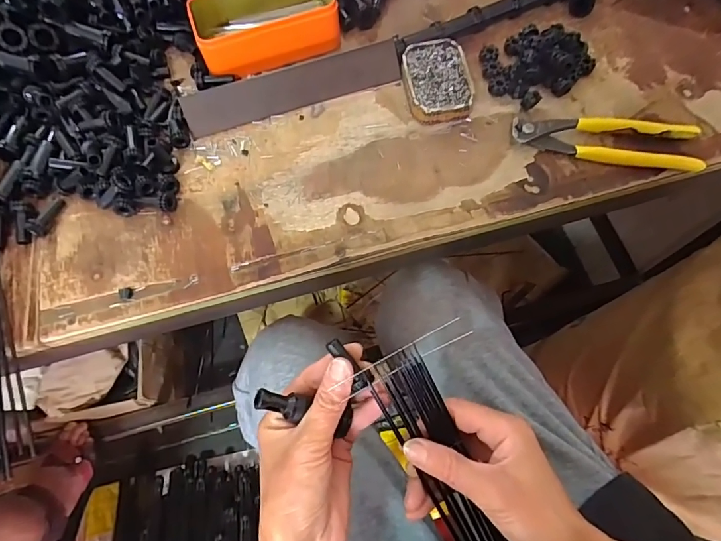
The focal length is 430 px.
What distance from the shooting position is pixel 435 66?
0.429m

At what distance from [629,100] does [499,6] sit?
16.3 cm

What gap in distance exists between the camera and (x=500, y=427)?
0.289m

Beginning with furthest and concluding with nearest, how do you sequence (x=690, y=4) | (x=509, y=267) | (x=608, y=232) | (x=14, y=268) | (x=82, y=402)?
(x=509, y=267), (x=608, y=232), (x=82, y=402), (x=690, y=4), (x=14, y=268)

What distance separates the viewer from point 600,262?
3.275ft

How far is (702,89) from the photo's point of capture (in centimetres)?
41.6

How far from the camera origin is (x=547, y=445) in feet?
1.257

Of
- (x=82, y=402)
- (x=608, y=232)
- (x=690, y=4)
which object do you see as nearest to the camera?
(x=690, y=4)

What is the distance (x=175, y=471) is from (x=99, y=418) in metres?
0.227

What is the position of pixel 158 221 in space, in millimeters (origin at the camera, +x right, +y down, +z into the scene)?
(-185, -45, 393)

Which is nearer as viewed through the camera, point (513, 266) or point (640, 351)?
point (640, 351)

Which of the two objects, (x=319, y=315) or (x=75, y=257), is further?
(x=319, y=315)

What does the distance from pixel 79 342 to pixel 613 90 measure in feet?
1.799

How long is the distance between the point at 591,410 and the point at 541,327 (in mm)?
476

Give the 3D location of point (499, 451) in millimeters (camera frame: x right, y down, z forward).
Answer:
(93, 121, 287)

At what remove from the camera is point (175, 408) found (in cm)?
87.3

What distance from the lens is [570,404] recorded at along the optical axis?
2.538ft

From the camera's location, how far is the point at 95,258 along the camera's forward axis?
38.0 centimetres

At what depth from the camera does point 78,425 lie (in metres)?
0.844

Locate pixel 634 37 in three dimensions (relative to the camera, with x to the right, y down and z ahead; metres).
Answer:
(0.281, -0.239, 0.440)

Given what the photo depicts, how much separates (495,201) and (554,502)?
0.237 meters

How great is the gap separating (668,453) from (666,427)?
0.144 feet

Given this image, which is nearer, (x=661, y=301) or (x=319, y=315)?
(x=661, y=301)
